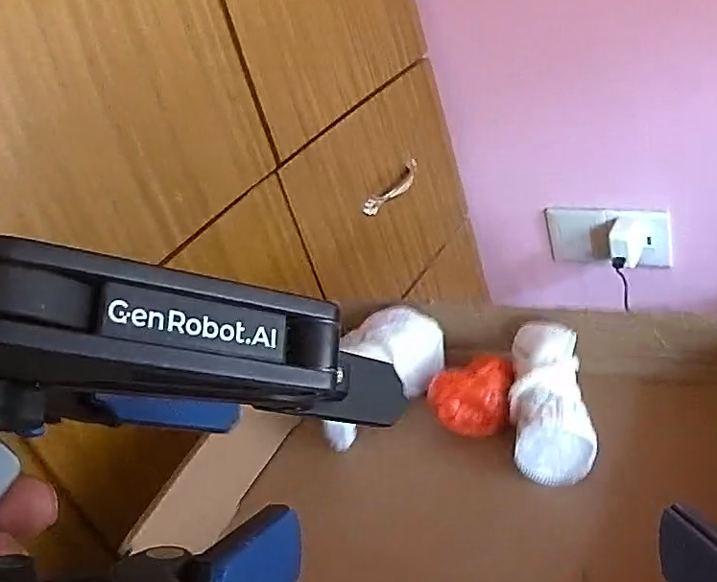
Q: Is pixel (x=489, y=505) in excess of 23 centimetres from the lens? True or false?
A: True
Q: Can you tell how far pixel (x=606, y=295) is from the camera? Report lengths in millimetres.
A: Approx. 975 millimetres
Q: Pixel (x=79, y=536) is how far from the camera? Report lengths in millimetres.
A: Approx. 498 millimetres
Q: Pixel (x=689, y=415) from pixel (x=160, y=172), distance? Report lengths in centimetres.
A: Approx. 42.7 centimetres
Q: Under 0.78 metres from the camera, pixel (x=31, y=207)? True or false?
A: True
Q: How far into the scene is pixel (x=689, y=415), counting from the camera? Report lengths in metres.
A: Approx. 0.355 metres
